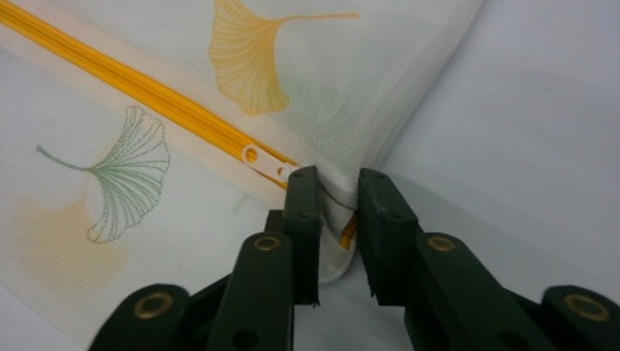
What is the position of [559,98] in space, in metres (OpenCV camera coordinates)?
(0.089, -0.027, 0.113)

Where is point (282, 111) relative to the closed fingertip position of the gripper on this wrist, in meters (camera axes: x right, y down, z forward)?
(-0.018, -0.029, 0.000)

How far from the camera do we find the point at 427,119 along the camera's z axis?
117 millimetres

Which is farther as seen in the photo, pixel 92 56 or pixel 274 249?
pixel 92 56

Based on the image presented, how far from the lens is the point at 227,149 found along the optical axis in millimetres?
113

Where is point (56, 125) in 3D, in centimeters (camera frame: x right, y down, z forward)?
(-11.7, -2.3, 14.5)

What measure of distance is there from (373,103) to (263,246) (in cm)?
5.9

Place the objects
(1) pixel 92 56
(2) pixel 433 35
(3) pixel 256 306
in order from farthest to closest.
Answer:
(1) pixel 92 56, (2) pixel 433 35, (3) pixel 256 306

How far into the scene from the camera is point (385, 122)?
100 mm

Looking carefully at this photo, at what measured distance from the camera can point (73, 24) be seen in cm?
15.4

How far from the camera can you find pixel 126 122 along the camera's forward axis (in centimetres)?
14.0

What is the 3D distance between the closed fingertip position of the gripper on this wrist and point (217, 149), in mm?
45

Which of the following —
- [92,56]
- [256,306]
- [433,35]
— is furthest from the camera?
[92,56]

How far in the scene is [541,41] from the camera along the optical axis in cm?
11.7

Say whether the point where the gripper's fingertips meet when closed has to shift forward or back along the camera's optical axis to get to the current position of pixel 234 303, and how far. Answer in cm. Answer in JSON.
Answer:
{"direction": "back", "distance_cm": 6.0}

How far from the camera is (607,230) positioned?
104 mm

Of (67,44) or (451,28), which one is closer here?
(451,28)

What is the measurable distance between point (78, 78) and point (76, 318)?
0.107m

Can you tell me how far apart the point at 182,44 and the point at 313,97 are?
0.071 meters

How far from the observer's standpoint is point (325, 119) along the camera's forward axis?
0.351 ft

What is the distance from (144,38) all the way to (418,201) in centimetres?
14.0

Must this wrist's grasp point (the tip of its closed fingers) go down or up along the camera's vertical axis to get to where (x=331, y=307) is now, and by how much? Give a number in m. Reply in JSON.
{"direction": "down", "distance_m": 0.042}

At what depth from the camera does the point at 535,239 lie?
107 mm

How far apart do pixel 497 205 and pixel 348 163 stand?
57 mm

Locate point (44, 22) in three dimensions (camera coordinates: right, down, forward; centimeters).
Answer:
(-13.1, -7.5, 15.6)

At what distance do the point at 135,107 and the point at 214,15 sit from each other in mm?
53
